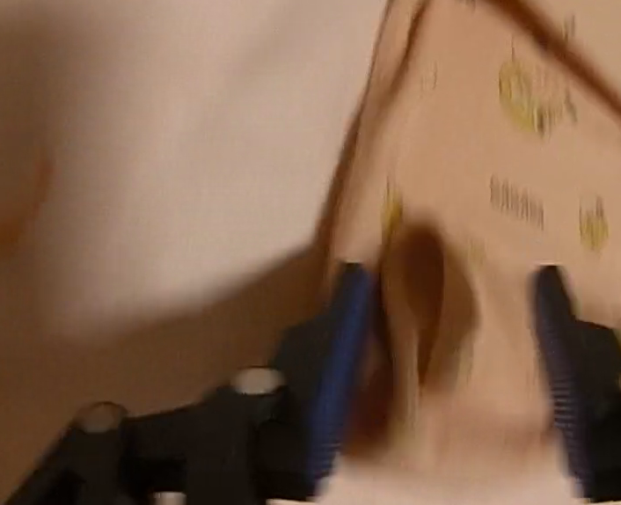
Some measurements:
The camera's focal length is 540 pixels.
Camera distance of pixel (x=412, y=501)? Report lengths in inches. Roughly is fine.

6 inches

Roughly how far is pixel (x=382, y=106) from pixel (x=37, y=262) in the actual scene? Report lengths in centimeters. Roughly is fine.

10 centimeters

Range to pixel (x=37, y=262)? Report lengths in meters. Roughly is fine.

0.10 meters

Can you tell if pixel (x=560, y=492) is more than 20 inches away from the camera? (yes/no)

No

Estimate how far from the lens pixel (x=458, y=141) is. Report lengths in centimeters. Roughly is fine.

16 centimeters

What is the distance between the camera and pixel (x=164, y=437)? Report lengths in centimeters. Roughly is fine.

8 centimeters

